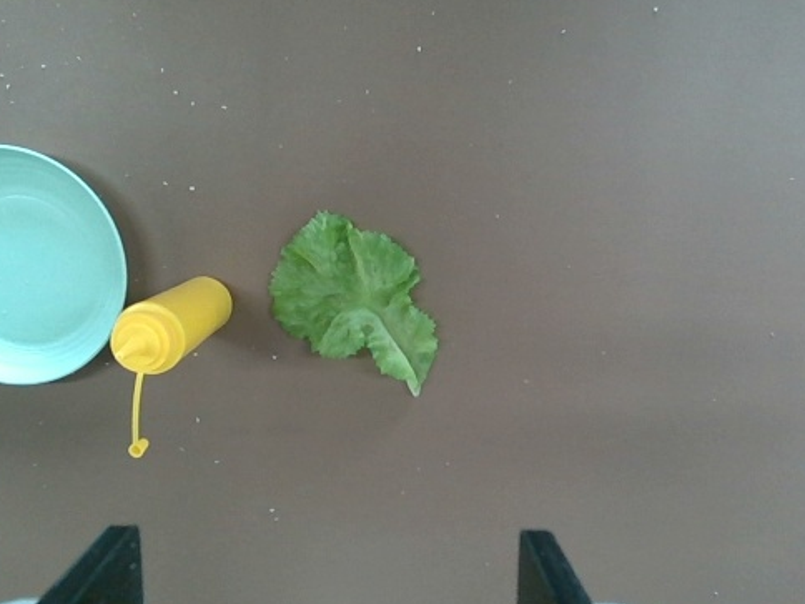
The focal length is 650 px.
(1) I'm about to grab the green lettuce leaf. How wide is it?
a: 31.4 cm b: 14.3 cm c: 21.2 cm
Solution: b
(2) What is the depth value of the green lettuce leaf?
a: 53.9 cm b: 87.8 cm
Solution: a
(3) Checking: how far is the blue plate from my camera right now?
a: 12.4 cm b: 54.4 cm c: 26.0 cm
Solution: b
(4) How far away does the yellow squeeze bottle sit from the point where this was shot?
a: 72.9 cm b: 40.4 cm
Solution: b
